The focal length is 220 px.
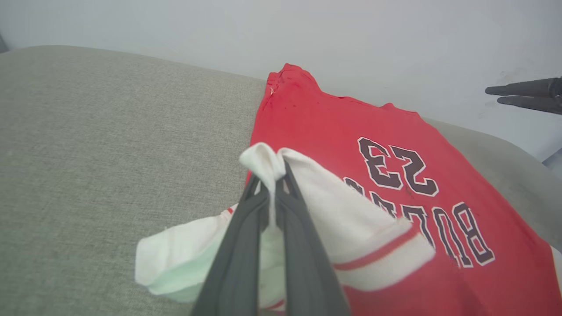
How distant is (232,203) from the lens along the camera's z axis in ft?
0.58

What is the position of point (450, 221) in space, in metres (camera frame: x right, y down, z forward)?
(0.181, 0.075, 0.217)

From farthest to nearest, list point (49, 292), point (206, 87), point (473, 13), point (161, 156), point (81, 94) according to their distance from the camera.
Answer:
point (473, 13) > point (206, 87) > point (81, 94) > point (161, 156) > point (49, 292)

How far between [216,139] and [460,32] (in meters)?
0.66

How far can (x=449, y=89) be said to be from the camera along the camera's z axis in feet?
2.02

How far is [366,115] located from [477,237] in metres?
0.22

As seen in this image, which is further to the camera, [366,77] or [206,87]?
[366,77]

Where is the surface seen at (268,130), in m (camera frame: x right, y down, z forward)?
(-0.012, -0.025, 0.255)

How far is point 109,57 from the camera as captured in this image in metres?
0.32

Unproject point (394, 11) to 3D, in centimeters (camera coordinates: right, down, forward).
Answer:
(27.2, -32.6, 48.4)

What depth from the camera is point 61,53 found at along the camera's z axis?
30.5 centimetres

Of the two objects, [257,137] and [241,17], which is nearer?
[257,137]

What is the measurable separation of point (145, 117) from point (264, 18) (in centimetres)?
39.5

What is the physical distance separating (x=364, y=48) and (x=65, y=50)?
60.4cm

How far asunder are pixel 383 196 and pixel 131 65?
1.271 feet

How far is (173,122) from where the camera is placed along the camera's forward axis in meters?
0.23

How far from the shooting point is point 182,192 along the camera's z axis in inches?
6.85

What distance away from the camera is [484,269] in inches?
7.31

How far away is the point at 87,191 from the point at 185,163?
0.07 m

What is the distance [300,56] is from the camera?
550 millimetres

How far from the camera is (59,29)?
49.0 centimetres

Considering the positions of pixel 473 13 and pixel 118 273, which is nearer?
pixel 118 273

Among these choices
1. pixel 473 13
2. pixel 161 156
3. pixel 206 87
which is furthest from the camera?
pixel 473 13
